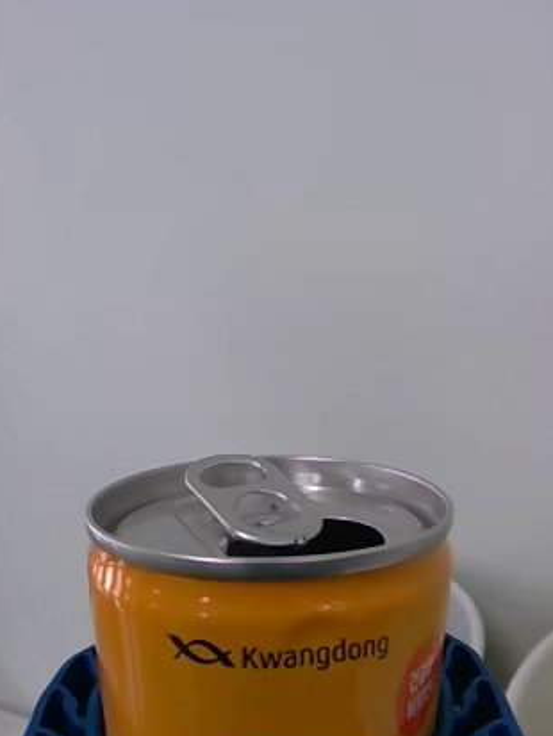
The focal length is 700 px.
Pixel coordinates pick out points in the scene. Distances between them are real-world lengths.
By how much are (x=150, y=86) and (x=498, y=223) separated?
0.753 feet

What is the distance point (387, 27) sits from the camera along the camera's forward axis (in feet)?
1.175

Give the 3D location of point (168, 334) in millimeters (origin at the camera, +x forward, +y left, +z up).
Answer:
(488, 75, 23)

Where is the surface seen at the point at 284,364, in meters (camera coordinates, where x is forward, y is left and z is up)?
(0.443, -0.005, 0.002)

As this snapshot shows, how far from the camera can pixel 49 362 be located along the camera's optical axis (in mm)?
563

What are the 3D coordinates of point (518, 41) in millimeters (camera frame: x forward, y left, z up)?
(331, -111, 150)

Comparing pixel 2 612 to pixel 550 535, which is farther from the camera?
pixel 2 612

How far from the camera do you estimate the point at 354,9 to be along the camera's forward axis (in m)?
0.365

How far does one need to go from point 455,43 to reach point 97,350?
0.322m

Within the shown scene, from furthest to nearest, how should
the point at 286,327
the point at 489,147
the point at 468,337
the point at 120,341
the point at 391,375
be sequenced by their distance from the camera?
1. the point at 120,341
2. the point at 286,327
3. the point at 391,375
4. the point at 468,337
5. the point at 489,147

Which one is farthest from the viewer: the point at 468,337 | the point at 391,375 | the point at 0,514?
the point at 0,514

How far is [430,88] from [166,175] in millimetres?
176

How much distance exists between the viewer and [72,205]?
19.75 inches

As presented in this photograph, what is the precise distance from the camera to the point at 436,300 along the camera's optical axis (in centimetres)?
38.0

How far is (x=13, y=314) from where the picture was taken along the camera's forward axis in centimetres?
56.9

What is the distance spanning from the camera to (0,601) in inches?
27.94

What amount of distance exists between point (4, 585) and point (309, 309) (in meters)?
0.479

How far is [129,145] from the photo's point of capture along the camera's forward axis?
0.460 meters

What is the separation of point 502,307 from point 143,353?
0.842ft

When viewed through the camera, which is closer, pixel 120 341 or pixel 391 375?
pixel 391 375

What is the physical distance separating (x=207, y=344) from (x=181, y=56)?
0.577 feet

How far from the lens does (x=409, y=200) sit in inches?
14.74

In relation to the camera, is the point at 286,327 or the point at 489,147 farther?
the point at 286,327
